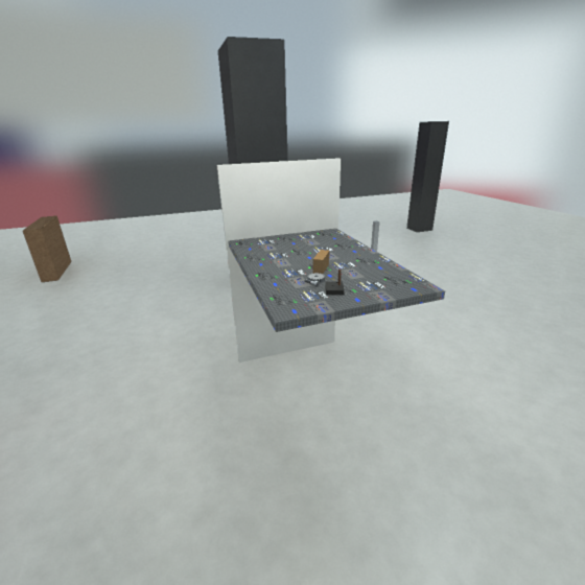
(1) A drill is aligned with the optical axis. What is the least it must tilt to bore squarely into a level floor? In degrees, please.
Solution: 64
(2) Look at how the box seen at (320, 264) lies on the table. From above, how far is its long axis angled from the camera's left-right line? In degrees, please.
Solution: 72
